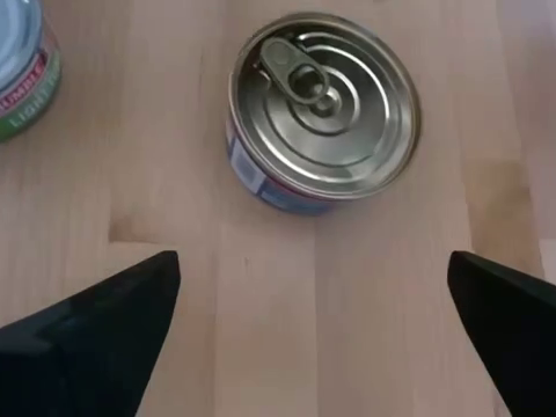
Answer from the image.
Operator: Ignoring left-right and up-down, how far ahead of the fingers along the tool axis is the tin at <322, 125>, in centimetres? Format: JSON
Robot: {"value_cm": 6.4}
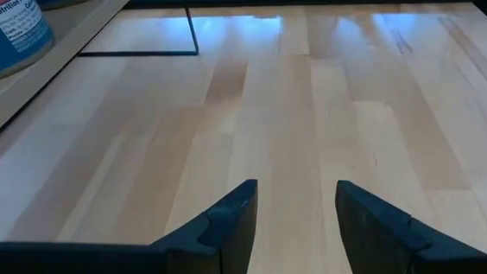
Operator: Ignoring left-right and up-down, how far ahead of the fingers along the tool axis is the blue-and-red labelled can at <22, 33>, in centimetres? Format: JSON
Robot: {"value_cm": 7.2}
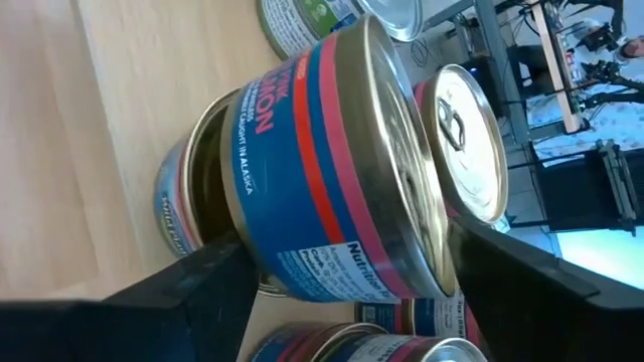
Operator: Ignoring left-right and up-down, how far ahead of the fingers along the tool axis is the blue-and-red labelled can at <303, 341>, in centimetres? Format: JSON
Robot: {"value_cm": 1.2}
